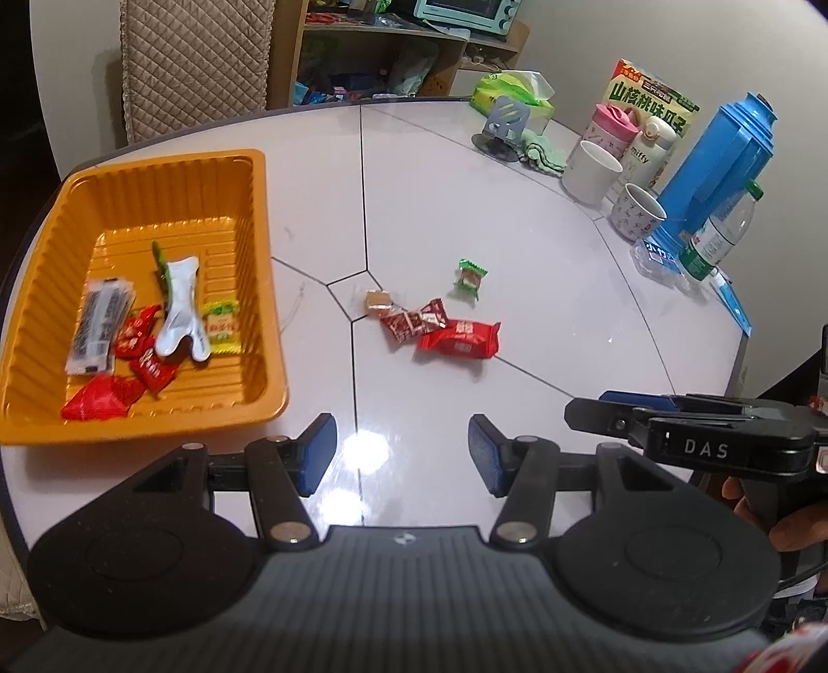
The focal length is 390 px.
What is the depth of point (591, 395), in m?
0.350
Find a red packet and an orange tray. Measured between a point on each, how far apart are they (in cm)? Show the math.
Red packet: at (464, 337), depth ≈ 31.0 cm
Orange tray: at (196, 204), depth ≈ 33.3 cm
Difference across the image ≈ 28.9 cm
Depth difference = 33.3 − 31.0 = 2.3 cm
Distance = √(difference across the image² + depth difference²) = √(28.9² + 2.3²) = 29.0 cm
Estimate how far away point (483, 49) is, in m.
1.170
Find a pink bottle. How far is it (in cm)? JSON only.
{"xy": [610, 129], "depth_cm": 54.6}
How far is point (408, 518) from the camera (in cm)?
24.8
